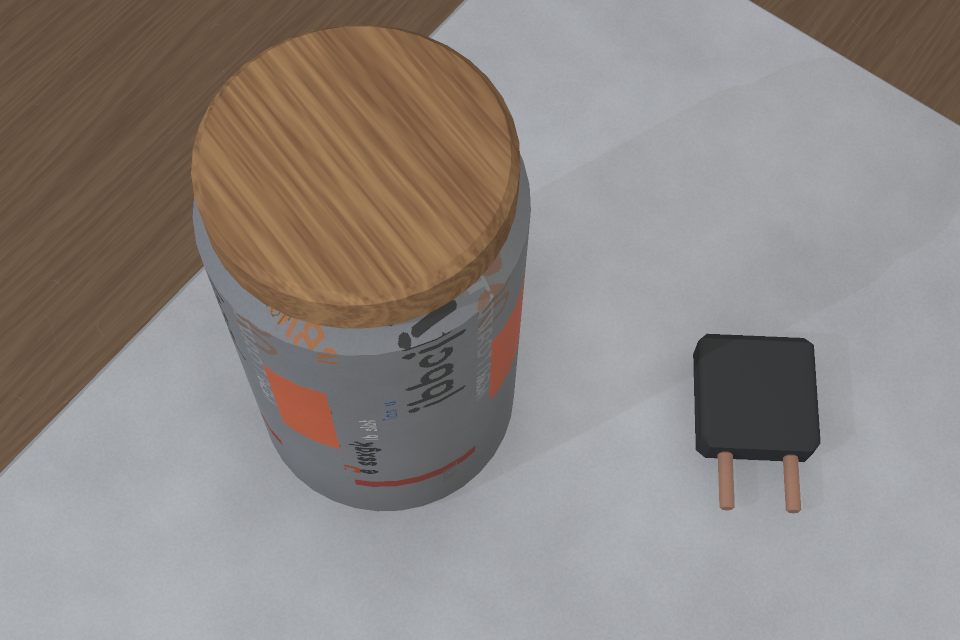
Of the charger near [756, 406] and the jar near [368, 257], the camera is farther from the charger.
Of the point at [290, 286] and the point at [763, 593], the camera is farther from the point at [763, 593].
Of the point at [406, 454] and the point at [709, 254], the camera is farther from the point at [709, 254].
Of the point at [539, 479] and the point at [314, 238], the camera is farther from the point at [539, 479].
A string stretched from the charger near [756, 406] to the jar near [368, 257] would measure 6.4 in.
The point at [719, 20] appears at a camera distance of 18.2 in.
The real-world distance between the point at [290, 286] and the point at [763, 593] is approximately 7.3 in.
